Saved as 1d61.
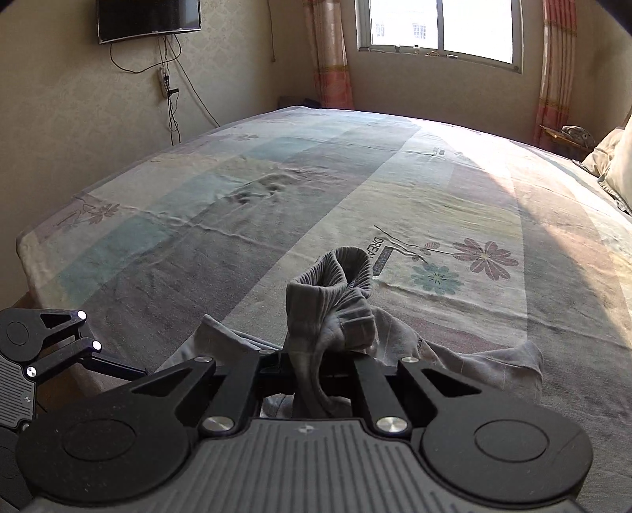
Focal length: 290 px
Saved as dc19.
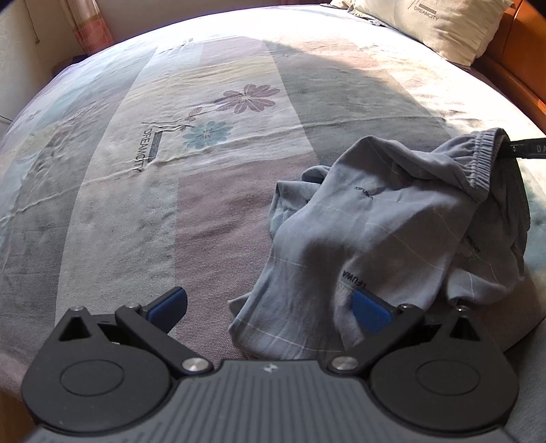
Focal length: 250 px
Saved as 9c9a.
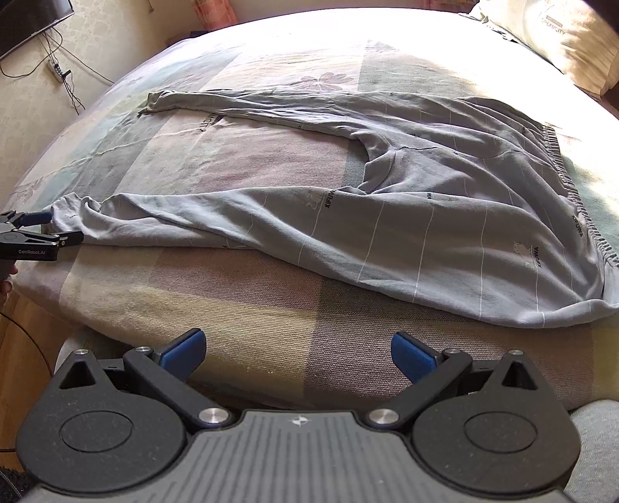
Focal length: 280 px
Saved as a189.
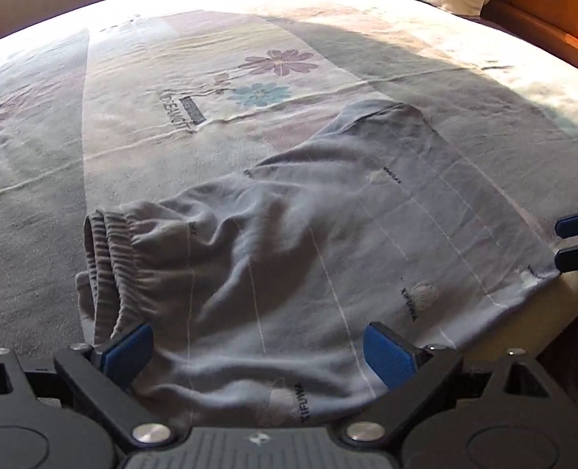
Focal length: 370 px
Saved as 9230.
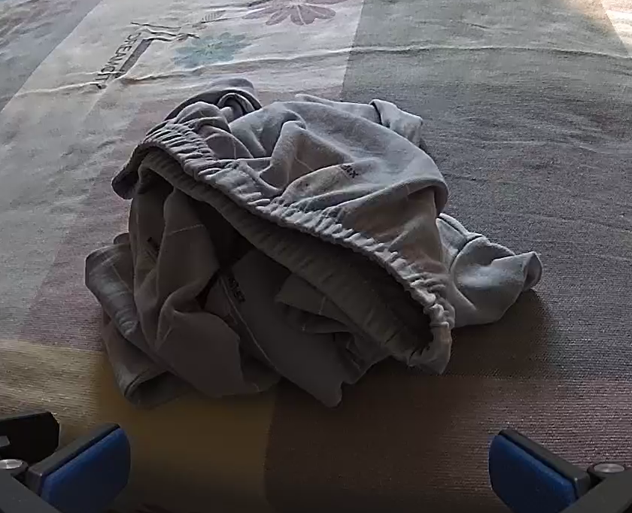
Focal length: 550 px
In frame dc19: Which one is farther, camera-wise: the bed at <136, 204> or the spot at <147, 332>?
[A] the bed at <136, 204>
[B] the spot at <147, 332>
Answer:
A
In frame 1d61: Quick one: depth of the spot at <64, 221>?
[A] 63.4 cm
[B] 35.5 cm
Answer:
A
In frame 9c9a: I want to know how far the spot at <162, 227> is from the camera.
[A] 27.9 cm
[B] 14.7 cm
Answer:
A
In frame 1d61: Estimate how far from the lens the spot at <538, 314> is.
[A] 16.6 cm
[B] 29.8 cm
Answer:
B
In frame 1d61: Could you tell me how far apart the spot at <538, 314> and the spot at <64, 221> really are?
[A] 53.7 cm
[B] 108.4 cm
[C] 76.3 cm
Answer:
B
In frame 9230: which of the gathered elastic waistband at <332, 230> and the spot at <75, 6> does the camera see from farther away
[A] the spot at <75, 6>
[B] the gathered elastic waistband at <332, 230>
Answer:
A
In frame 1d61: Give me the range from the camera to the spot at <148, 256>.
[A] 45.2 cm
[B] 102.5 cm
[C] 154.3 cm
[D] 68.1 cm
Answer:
A
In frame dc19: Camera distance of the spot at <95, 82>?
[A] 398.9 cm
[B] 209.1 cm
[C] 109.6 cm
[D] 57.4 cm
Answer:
D
